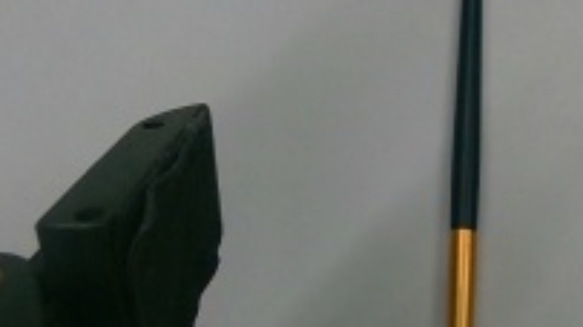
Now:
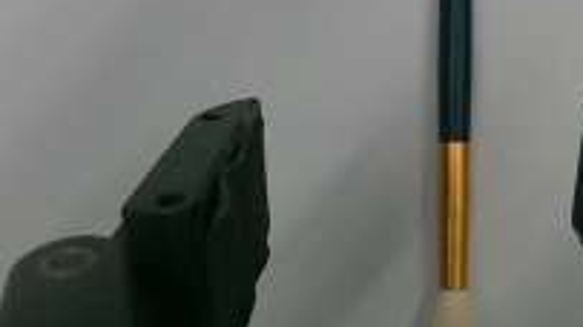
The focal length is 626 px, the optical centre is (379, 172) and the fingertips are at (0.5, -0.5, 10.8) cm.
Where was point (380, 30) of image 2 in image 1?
[401, 136]
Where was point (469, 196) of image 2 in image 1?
[476, 279]
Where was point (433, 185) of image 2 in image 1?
[442, 269]
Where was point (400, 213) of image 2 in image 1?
[411, 292]
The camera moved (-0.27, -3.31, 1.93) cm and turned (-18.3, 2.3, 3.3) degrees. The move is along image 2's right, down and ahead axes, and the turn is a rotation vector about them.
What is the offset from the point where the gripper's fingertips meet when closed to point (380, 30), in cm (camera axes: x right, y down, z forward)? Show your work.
In image 1: (401, 136)
Lens distortion: small
With the camera's turn undone = (401, 136) rotated by (18.3, -2.3, -3.3) degrees = (368, -76)
Parallax in y = -76 - 30 = -106 px
Pixels from centre = -76 - 172 = -248 px
Depth = (focal length * move down - pixels from centre * move ahead) / parallax = (626 * (-3.31) - (-248) * 1.93) / (-106) = (-2072.06 - (-478.64)) / (-106) = -1593.42 / (-106) = 15.0 cm
Right of the camera = (x - centre x) * depth / focal length = (380 - 379) * 15.0 / 626 = 0.0 cm
Down from the camera = (y - centre y) * depth / focal length = (30 - 172) * 15.0 / 626 = -3.4 cm
Offset = (right, down, depth) - fingertips = (0.0, -3.4, 15.0) - (0.5, -0.5, 10.8) = (-0.5, -2.9, 4.2) cm
If I closed now, would that point be between the fingertips? no
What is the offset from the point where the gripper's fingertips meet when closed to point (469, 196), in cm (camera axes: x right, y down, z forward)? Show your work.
In image 1: (476, 279)
Lens distortion: small
With the camera's turn undone = (476, 279) rotated by (18.3, -2.3, -3.3) degrees = (450, 72)
Parallax in y = 72 - 196 = -124 px
Pixels from centre = 72 - 172 = -100 px
Depth = (focal length * move down - pixels from centre * move ahead) / parallax = (626 * (-3.31) - (-100) * 1.93) / (-124) = (-2072.06 - (-193)) / (-124) = -1879.06 / (-124) = 15.2 cm
Right of the camera = (x - centre x) * depth / focal length = (469 - 379) * 15.2 / 626 = 2.2 cm
Down from the camera = (y - centre y) * depth / focal length = (196 - 172) * 15.2 / 626 = 0.6 cm
Offset = (right, down, depth) - fingertips = (2.2, 0.6, 15.2) - (0.5, -0.5, 10.8) = (1.7, 1.1, 4.4) cm
If I closed now, would that point be between the fingertips? no
